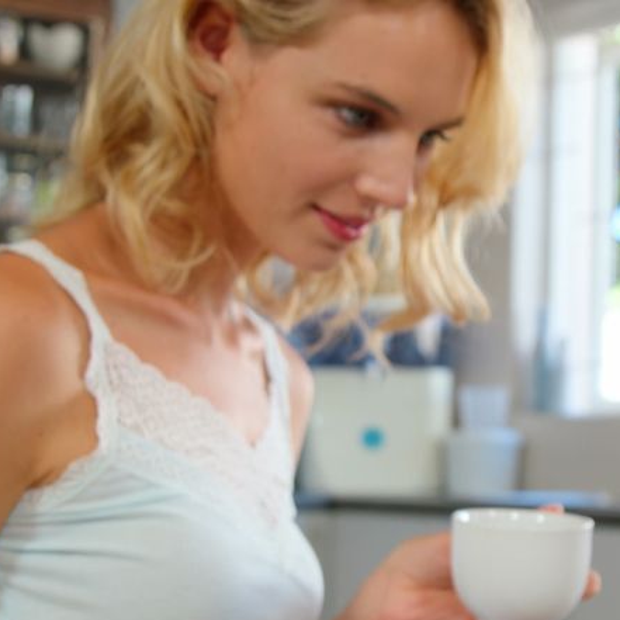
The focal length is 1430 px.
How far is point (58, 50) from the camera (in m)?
3.500
